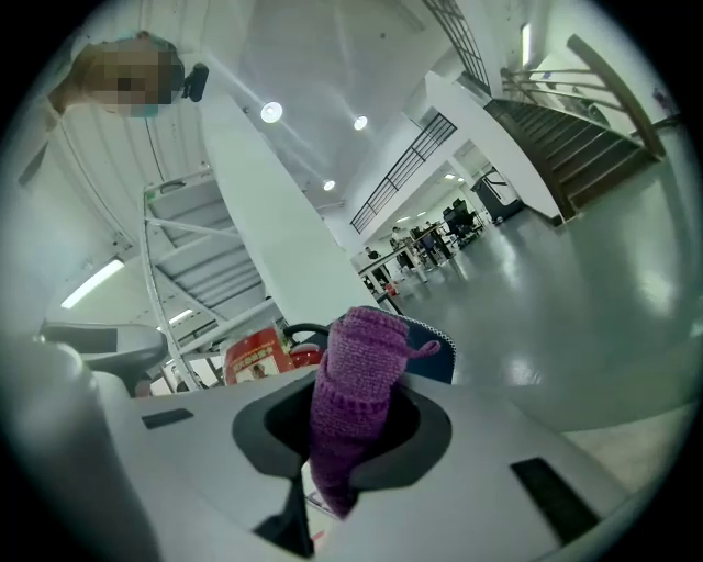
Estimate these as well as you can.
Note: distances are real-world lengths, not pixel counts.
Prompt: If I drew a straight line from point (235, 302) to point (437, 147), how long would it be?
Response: about 580.1 centimetres

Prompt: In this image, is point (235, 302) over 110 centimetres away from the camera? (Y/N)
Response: Y

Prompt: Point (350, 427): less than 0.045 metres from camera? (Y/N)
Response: N

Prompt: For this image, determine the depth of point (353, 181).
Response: about 591.6 centimetres

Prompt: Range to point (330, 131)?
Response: about 376.1 centimetres

